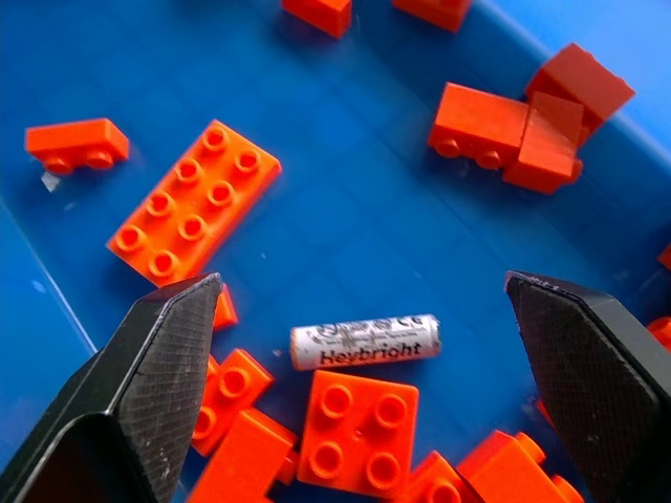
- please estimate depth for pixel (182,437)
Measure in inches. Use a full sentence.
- Measured from the camera, pixel (182,437) is 3.0 inches away.
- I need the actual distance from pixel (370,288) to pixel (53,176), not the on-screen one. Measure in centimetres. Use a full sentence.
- As the crow flies, pixel (370,288) to pixel (53,176) is 13.3 centimetres.
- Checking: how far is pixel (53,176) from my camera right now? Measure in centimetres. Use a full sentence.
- Along the camera's viewing axis, pixel (53,176) is 16.3 centimetres out.
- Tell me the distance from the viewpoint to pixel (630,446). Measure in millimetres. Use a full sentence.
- From the viewpoint of this photo, pixel (630,446) is 60 millimetres away.
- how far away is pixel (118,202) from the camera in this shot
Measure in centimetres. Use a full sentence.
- The distance from the camera to pixel (118,202) is 16.0 centimetres.
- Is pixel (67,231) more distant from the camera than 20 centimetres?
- nope
